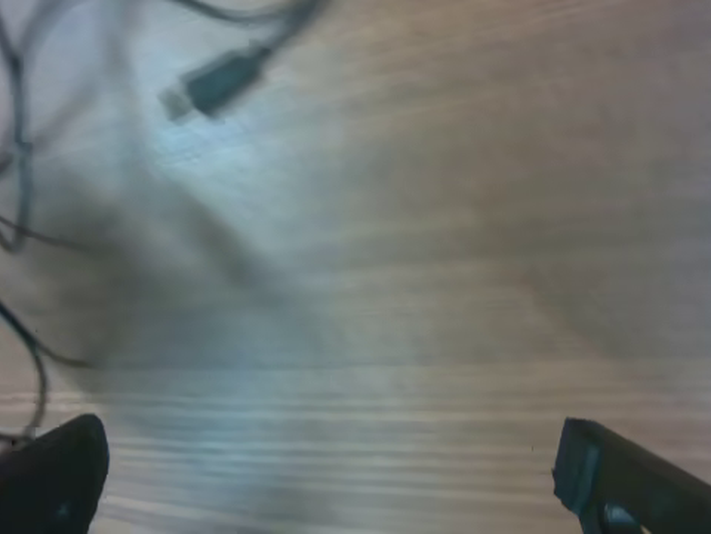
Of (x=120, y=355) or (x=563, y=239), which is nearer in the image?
(x=563, y=239)

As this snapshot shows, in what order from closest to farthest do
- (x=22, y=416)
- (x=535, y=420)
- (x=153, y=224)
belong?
(x=535, y=420)
(x=153, y=224)
(x=22, y=416)

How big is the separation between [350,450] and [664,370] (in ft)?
0.467

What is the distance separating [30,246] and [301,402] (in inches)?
6.87

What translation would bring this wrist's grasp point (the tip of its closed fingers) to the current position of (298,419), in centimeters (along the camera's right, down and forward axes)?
(-2.6, 4.3, 14.8)

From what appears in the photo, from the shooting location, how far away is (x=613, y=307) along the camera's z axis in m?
0.186

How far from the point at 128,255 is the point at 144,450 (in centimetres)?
12.2

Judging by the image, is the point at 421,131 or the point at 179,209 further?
the point at 179,209

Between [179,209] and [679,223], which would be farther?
[179,209]

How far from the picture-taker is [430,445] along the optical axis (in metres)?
0.227

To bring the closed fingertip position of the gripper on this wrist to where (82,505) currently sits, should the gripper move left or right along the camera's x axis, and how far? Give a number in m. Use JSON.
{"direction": "left", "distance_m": 0.046}

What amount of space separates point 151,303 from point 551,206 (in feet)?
0.644

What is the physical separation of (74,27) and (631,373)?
283 millimetres

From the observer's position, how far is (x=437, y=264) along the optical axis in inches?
7.88

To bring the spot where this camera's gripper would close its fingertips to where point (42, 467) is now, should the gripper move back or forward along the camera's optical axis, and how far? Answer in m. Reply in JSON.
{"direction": "back", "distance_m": 0.023}

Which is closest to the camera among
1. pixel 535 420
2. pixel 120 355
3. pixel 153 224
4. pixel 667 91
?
pixel 667 91

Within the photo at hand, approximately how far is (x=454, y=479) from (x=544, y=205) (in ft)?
0.441

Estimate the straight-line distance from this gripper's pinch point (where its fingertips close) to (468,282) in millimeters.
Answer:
119

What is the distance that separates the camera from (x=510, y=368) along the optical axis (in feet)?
0.673

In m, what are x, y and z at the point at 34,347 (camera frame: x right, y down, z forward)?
(-0.195, 0.049, 0.283)

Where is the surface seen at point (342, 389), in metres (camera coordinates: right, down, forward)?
(-0.006, 0.058, 0.230)

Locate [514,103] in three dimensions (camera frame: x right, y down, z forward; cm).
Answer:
(5.8, -5.9, 17.5)

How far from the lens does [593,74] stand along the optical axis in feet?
0.544

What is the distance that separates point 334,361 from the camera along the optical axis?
0.227 m

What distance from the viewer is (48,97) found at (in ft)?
0.749

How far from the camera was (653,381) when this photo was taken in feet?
0.625

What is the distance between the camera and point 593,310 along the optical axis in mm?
189
